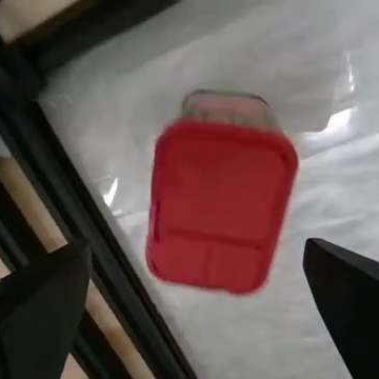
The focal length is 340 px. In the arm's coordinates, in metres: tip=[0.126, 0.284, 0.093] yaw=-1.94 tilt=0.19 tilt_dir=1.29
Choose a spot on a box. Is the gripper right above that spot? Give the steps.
Box: pixel (220, 202)
Going straight down, the gripper lands at: (204, 231)
Error right in the image ≈ 0.005 m
Error up in the image ≈ 0.012 m
Image right, in the arm's axes = (cos(yaw), sin(yaw)) = (cos(-1.94), sin(-1.94)) = (-0.361, -0.933)
Image up, in the arm's axes = (-sin(yaw), cos(yaw)) = (0.933, -0.361)
Move = error right × image right + error up × image up = 0.005 × (-0.361, -0.933) + 0.012 × (0.933, -0.361) = (0.009, -0.009) m
Target = tip + move = (0.126, 0.284) + (0.009, -0.009) = (0.135, 0.275) m
Distance to move = √(0.009² + (-0.009)²) = 0.013 m
Lined up (within 0.02 m)? 0.013 < 0.02, so yes
